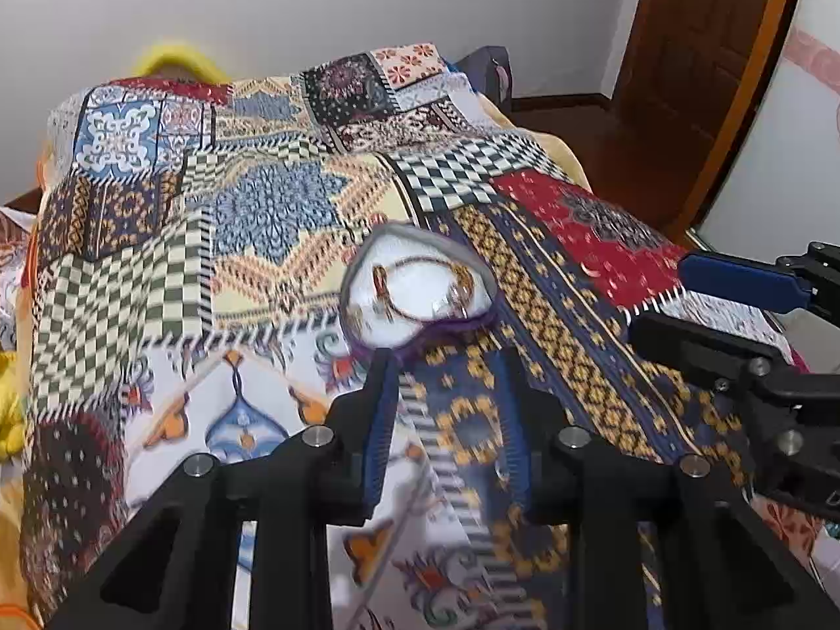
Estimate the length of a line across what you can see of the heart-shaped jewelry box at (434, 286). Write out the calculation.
Physical size ≈ 10.0 cm
Edges: (340, 285), (498, 288)
Apparent size = √((498 - 340)² + (288 - 285)²) = 158 px
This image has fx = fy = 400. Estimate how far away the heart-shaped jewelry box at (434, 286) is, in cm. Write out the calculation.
Depth = focal length · physical size / apparent size = 400 · 10.0 / 158 = 25.3 cm
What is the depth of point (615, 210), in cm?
38.9
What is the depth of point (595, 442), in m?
0.07
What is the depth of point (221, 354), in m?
0.22
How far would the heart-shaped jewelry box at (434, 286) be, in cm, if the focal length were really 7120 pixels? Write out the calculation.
Depth = focal length · physical size / apparent size = 7120 · 10.0 / 158 = 450.6 cm
